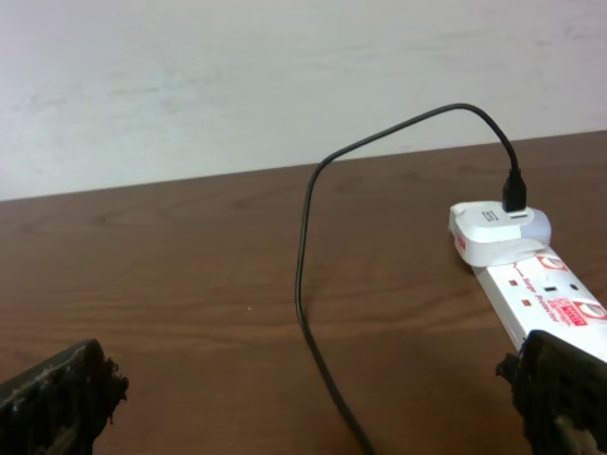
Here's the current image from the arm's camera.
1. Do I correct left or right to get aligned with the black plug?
That's right.
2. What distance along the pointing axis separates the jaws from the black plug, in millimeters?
About 242 mm along the axis.
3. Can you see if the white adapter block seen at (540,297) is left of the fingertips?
no
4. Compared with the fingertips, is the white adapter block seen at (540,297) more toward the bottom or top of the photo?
The white adapter block seen at (540,297) is nearer the top of the photo than the fingertips.
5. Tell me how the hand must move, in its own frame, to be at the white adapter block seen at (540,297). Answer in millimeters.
It's 170 mm to the right, 100 mm down and 178 mm forward.
